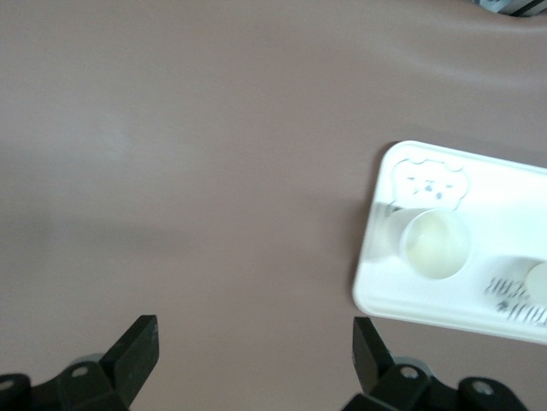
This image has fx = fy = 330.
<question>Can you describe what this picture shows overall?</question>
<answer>A white rectangular tray with a cartoon face and some printed lettering sits on the right side of a plain brownish-grey surface, cut off by the photo's edge. A white cup-like object and part of another round white item are on it. Two black gripper fingers reach in from the bottom, and a bit of some other object shows at the top right corner.</answer>
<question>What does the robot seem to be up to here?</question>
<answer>It may be getting ready to handle something near its open gripper, but the exact task isn't clear.</answer>
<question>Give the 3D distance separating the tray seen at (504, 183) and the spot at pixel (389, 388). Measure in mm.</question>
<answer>416 millimeters.</answer>
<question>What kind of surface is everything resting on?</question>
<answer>A smooth, slightly shiny brownish-grey surface.</answer>
